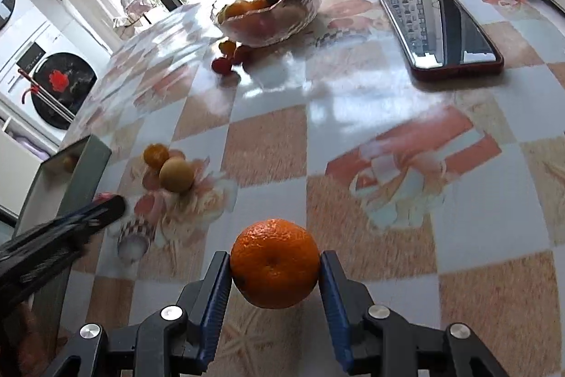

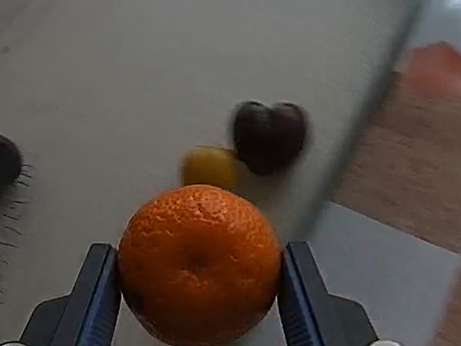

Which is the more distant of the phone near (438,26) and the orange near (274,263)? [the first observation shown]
phone

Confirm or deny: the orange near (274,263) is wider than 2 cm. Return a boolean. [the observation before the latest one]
True

